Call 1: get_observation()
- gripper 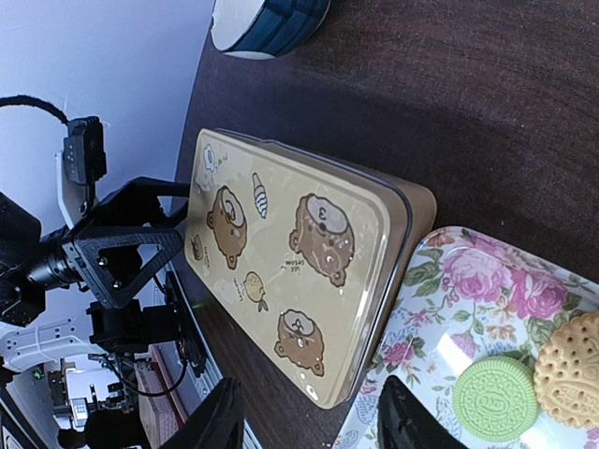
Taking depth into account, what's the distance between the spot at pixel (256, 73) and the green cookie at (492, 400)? ~322 mm
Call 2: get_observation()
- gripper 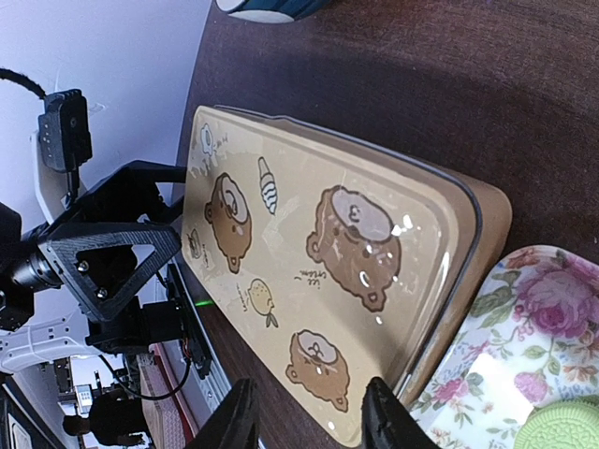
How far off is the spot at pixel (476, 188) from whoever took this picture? ~97 mm
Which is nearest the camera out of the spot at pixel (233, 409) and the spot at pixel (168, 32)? The spot at pixel (233, 409)
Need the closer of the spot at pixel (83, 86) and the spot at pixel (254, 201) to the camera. The spot at pixel (254, 201)
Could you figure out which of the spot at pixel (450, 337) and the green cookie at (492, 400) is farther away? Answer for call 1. The spot at pixel (450, 337)
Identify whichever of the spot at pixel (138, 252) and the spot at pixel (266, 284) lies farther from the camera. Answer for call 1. The spot at pixel (138, 252)
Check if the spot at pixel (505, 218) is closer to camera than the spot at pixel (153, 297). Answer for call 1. Yes
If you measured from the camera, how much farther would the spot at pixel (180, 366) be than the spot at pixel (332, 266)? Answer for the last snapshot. ~436 mm
